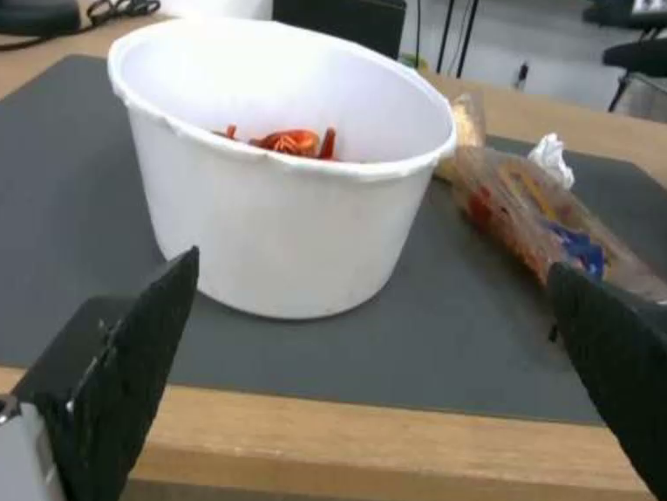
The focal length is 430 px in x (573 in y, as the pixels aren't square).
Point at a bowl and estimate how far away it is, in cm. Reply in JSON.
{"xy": [277, 172], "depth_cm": 21.0}
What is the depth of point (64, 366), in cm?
7.5
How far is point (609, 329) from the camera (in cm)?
9.6
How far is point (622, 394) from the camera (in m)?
0.092
